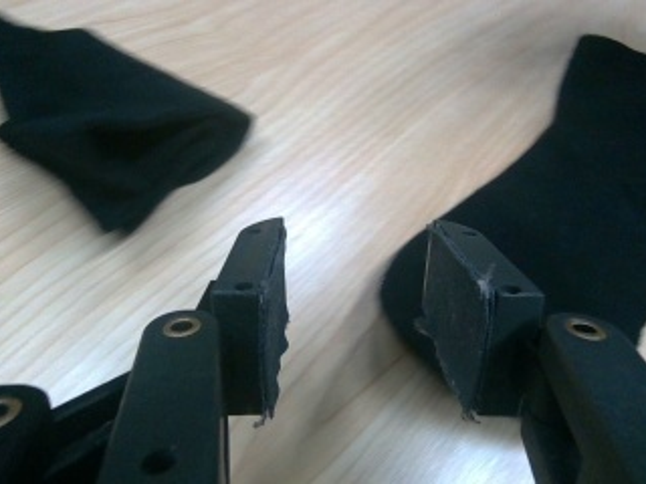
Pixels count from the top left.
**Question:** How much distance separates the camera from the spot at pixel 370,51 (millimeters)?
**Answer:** 249mm

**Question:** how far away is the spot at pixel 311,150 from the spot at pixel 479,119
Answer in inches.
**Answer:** 3.6in

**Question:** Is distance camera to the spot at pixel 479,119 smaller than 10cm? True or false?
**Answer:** false

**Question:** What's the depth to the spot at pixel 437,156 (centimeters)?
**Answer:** 20.4cm

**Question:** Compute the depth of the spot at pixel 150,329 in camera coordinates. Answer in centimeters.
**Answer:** 7.0cm

